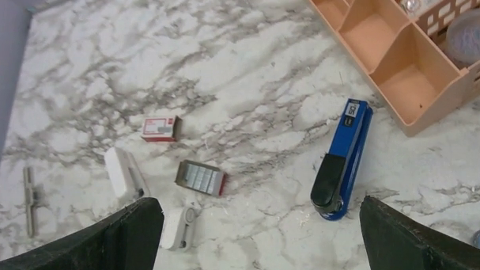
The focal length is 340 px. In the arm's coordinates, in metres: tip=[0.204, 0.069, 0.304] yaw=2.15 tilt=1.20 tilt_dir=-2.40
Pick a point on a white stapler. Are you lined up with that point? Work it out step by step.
White stapler: pixel (128, 185)
Where the gripper would land if lowered straight down: (364, 242)
Error right in the image ≈ -0.337 m
Error up in the image ≈ 0.093 m
Image right, in the arm's axes = (cos(yaw), sin(yaw)) = (cos(2.15), sin(2.15)) = (-0.547, 0.837)
Image up, in the arm's axes = (-sin(yaw), cos(yaw)) = (-0.837, -0.547)
Move = error right · image right + error up · image up = -0.337 · (-0.547, 0.837) + 0.093 · (-0.837, -0.547) = (0.106, -0.333) m
Goal = tip + move = (0.204, 0.069) + (0.106, -0.333) = (0.310, -0.264) m
Length of the move = √(0.106² + (-0.333)²) = 0.349 m
Lined up (within 0.02 m)? 0.349 ≥ 0.02, so no
